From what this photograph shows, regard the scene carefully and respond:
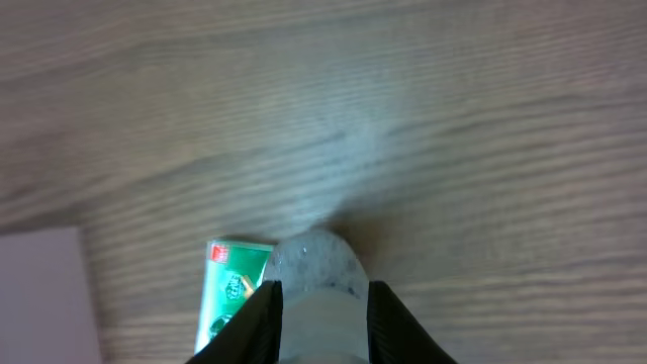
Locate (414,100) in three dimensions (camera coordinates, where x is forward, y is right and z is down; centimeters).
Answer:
(23.6, 6.8, -5.8)

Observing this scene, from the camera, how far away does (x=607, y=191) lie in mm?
222

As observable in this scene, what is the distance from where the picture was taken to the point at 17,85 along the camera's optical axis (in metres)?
0.270

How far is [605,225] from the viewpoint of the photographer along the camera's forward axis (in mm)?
222

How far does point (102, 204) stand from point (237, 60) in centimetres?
15.8

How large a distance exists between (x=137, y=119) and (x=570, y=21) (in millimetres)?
326

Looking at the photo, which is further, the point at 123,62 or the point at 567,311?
the point at 123,62

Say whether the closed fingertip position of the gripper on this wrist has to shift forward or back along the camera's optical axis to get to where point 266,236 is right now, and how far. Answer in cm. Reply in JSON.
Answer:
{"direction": "forward", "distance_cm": 15.2}

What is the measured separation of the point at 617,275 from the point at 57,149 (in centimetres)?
42.9

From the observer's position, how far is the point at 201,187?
0.252 meters

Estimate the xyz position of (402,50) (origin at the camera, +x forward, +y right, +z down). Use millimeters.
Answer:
(237, 60, -95)

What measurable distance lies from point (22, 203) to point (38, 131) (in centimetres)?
6.1

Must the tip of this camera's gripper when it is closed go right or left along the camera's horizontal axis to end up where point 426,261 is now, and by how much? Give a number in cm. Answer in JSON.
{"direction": "right", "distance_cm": 7.6}

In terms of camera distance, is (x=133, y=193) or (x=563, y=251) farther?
(x=133, y=193)

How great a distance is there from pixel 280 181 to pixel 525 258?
18.2 centimetres

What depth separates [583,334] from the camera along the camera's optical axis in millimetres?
222

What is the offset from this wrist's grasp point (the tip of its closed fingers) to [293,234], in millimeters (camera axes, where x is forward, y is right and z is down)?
(150, -20, 5)

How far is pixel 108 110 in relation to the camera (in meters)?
0.261

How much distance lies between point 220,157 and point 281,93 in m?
0.067

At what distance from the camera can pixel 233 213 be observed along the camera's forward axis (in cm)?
25.0

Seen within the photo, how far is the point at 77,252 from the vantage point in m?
0.259

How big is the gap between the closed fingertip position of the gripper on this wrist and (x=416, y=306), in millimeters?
165

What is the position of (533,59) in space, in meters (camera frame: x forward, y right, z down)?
(0.227, 0.149, -0.085)

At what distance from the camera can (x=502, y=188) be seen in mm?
229
